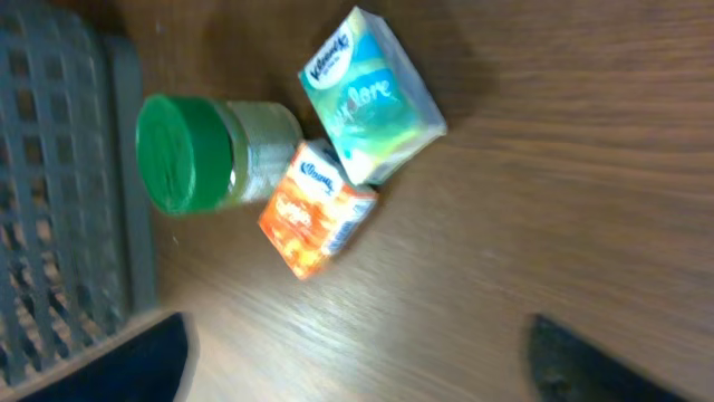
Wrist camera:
### Tell me if the tool tip is pointed at the teal packet with no more than 30 mm of miss. Yes or no?
No.

### Tell me if the tool tip is pointed at the green-lidded jar with no more than 40 mm of miss. Yes or no?
No.

### Determine the axial distance between the fingertips and the teal packet.
About 111 mm.

